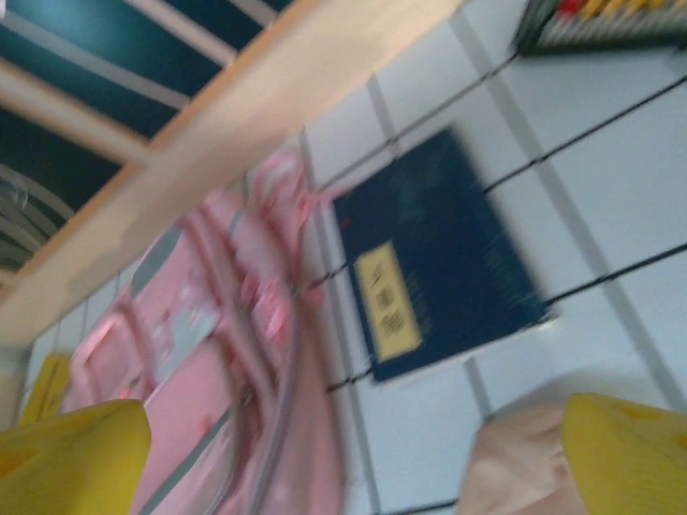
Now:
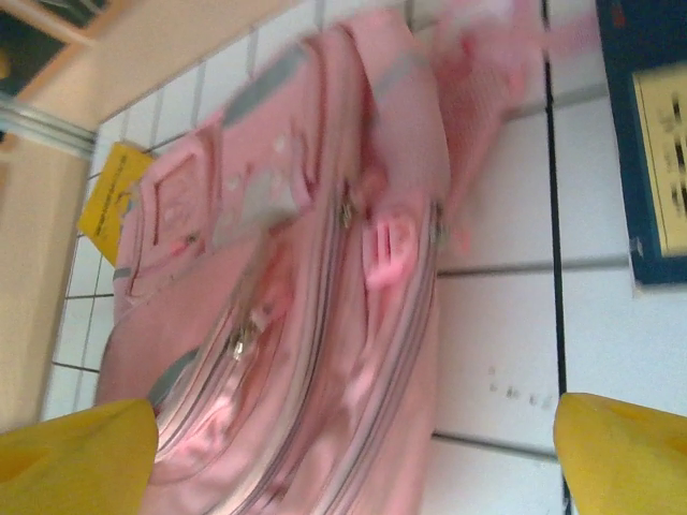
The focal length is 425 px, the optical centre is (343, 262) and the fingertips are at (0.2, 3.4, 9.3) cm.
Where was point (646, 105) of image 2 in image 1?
[367, 272]
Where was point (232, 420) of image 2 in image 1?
out of view
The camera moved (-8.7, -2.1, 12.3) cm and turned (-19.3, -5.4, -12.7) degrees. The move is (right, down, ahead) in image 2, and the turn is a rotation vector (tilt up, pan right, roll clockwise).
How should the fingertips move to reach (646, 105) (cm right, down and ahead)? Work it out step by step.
Match in image 1: (367, 272)
Lens distortion: small
With the camera's turn undone = (367, 272) rotated by (19.3, 5.4, 12.7) degrees = (423, 135)
Parallax in x = 423 - 646 = -223 px
Pixels from centre = 423 - 343 = 80 px
Depth = (focal length * move right - pixels from centre * move ahead) / parallax = (425 * (-8.7) - 80 * 12.3) / (-223) = (-3697.5 - 984) / (-223) = -4681.5 / (-223) = 21.0 cm
Right of the camera ≈ 15.2 cm
Down from the camera ≈ -7.8 cm
From the fingertips = (right, down, depth) - fingertips = (15.2, -7.8, 21.0) - (0.2, 3.4, 9.3) = (15.0, -11.2, 11.7) cm
Between the fingers? no
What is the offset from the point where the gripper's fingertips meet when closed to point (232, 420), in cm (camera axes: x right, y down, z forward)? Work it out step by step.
Match in image 1: out of view, so can't triangulate
Depth ≈ 20.1 cm
Right of the camera = (x - centre x) * depth / focal length = (232 - 343) * 20.1 / 425 = -5.2 cm
Down from the camera = (y - centre y) * depth / focal length = (420 - 262) * 20.1 / 425 = 7.5 cm
From the fingertips = (right, down, depth) - fingertips = (-5.2, 7.5, 20.1) - (0.2, 3.4, 9.3) = (-5.4, 4.1, 10.8) cm
Between the fingers? no
